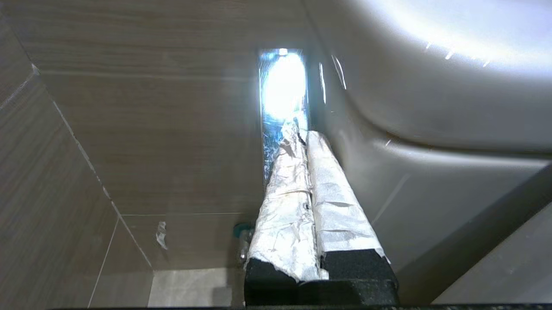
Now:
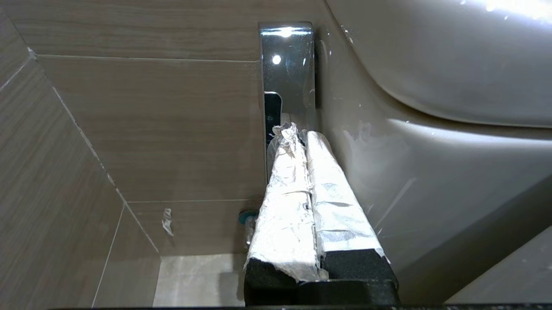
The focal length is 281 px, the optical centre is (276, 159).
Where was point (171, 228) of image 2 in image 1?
[165, 242]
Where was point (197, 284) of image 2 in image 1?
[191, 299]
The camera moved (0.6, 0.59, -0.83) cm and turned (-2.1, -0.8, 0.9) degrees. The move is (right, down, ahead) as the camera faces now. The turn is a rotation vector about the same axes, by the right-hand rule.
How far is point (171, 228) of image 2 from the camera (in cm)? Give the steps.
Same point in image 1: (165, 242)
Lens distortion: small
Corrected for the turn = (165, 242) rotated by (2.1, 0.8, -0.9) degrees = (172, 232)
Disparity in y = 232 − 228 = 4 px, too small to triangulate
Depth by eye ≈ 63.0 cm
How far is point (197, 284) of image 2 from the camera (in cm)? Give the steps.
Same point in image 1: (191, 299)
Lens distortion: small
Corrected for the turn = (191, 299) rotated by (2.1, 0.8, -0.9) degrees = (199, 287)
Disparity in y = 287 − 284 = 3 px, too small to triangulate
Depth by eye ≈ 73.1 cm
